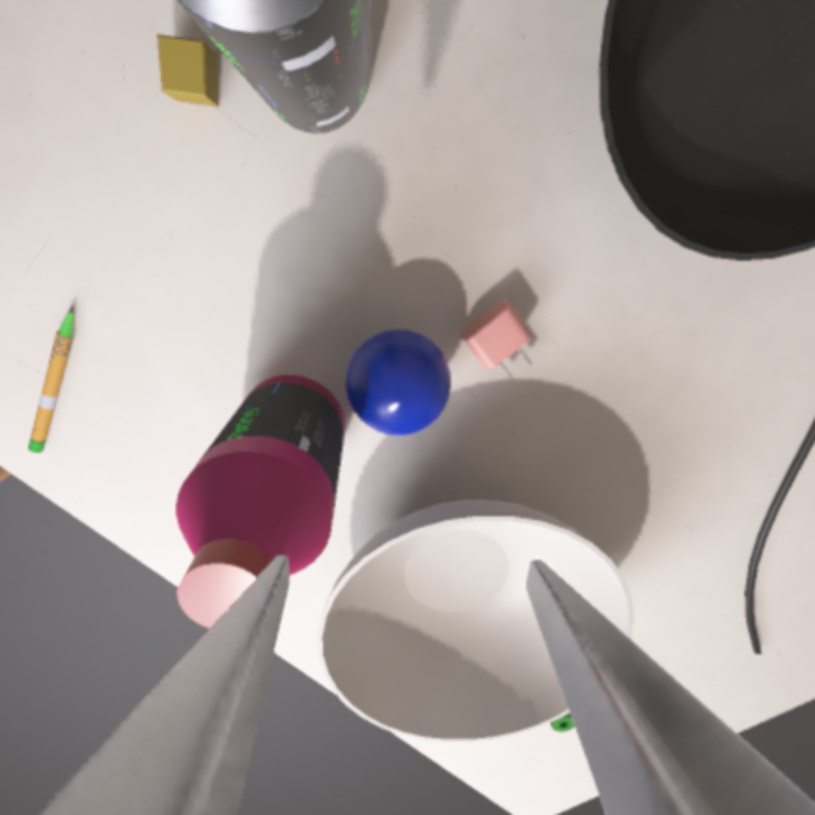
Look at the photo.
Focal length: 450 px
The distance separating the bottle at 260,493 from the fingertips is 7.0 cm.
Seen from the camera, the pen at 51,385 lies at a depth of 26.2 cm.
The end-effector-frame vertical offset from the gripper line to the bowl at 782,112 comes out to 13.9 cm up.
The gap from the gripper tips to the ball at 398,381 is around 11.0 cm.
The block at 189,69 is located 22.4 cm from the end effector's fingertips.
